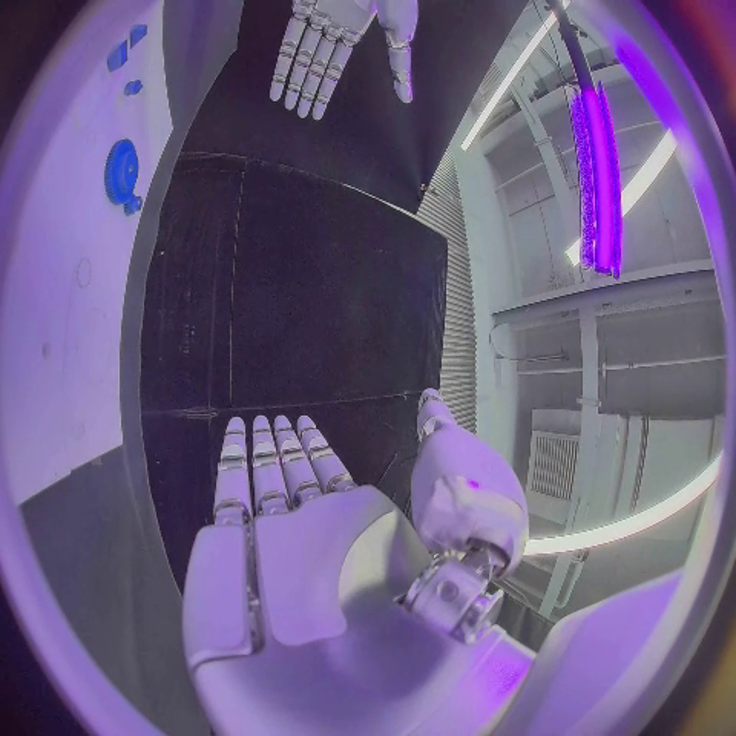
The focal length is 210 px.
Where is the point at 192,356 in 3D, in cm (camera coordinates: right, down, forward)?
(-59.7, -3.1, 59.2)

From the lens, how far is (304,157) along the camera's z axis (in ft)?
2.32

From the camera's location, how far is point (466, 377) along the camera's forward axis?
4.877ft

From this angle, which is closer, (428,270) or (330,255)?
(330,255)

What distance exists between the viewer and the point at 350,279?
0.91 meters

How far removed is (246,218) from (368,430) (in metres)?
0.92

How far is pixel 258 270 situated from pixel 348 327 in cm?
42.8

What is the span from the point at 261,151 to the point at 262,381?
2.512 ft

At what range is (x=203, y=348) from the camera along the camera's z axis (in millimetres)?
613

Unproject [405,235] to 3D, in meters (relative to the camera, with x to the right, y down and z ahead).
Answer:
(0.255, -0.604, 1.080)

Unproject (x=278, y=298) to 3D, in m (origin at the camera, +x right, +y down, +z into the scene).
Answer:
(-0.319, -0.214, 0.748)

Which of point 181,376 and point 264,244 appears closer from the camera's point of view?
point 181,376

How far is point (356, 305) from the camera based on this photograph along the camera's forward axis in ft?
3.06

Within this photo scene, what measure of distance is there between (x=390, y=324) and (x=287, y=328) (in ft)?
1.69

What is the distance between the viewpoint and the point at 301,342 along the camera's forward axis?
0.81 metres

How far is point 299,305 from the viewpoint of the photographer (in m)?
0.80

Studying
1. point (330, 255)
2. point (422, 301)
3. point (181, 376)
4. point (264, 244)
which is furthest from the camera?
point (422, 301)

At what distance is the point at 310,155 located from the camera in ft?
2.34

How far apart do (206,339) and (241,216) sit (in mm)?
397

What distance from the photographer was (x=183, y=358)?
57.3 centimetres

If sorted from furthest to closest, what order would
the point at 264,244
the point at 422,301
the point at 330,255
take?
1. the point at 422,301
2. the point at 330,255
3. the point at 264,244

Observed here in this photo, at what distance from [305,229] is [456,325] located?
1.16m

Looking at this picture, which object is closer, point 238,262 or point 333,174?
point 238,262
